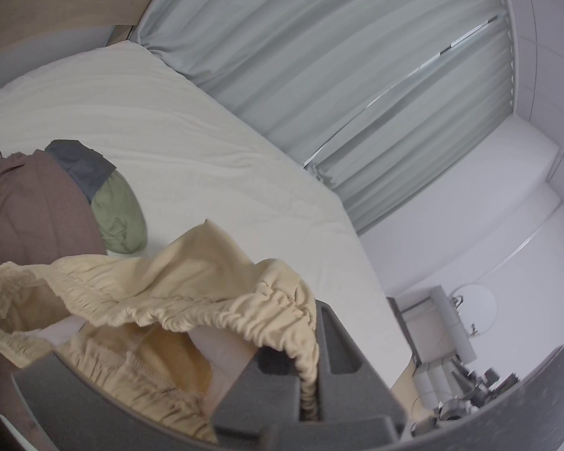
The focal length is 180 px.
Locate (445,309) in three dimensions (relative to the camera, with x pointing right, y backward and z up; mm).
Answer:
(1779, -1500, -1004)

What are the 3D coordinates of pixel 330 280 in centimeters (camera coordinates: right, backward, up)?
(18.9, -71.1, -22.4)

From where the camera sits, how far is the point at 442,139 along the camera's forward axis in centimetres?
125.6

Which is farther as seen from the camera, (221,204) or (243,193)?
(243,193)

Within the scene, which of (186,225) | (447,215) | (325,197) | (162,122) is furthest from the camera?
(447,215)

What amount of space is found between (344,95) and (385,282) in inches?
80.04

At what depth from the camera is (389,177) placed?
158.9cm

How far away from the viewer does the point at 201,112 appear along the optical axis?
0.71m

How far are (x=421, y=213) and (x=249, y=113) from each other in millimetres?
2070

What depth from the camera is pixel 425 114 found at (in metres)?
1.05

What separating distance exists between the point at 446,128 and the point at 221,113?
1908 mm

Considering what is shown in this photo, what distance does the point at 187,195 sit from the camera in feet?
1.46

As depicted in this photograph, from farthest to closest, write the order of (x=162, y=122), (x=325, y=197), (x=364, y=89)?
(x=325, y=197), (x=364, y=89), (x=162, y=122)

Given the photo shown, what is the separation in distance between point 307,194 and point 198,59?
1.01 meters

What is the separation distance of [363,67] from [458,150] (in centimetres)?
157.4

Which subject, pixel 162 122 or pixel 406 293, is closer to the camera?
pixel 162 122

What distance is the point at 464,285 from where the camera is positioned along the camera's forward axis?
5.250ft

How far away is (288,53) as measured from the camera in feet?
2.51

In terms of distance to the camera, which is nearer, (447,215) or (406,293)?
(447,215)

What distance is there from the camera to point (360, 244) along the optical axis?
1.35m

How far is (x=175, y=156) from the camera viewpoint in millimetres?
471

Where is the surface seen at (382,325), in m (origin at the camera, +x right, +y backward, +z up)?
(0.501, -0.813, -0.531)

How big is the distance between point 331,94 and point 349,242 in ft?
3.21
